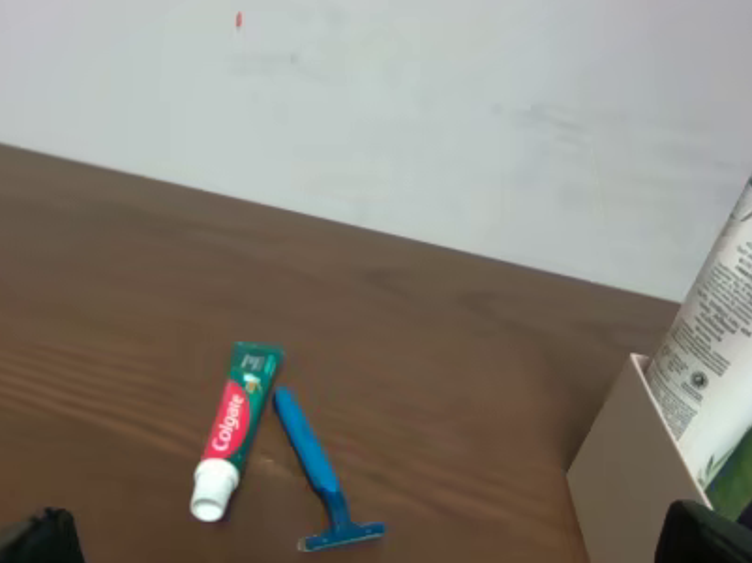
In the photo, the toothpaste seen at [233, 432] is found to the left of the gripper.
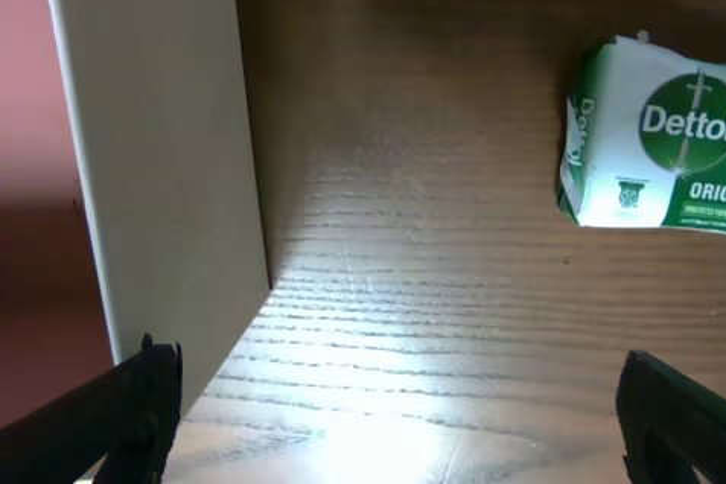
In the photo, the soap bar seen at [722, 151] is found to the right of the gripper.
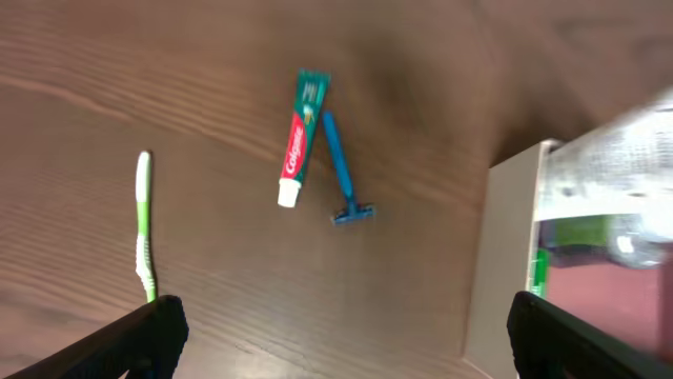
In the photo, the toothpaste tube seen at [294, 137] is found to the left of the gripper.
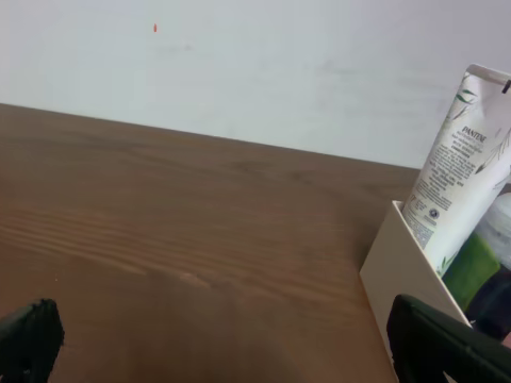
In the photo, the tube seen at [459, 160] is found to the right of the gripper.
